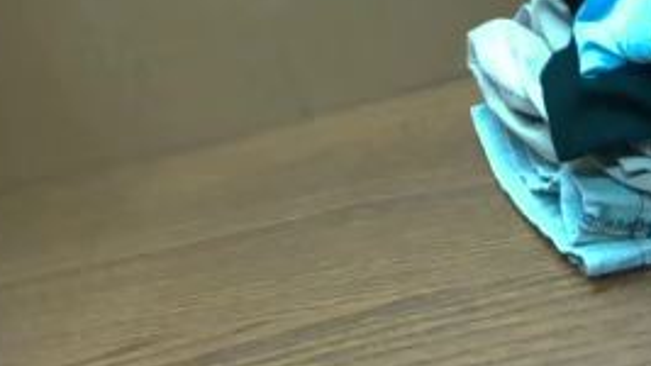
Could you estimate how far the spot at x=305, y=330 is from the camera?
16.3 inches
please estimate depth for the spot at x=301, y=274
18.1 inches
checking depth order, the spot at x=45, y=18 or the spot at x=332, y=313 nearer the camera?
The spot at x=332, y=313
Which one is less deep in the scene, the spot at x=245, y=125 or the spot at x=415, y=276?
The spot at x=415, y=276
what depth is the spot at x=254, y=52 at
24.4 inches
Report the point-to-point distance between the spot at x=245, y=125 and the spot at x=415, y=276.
10.9 inches
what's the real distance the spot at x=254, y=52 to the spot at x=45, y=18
6.6 inches
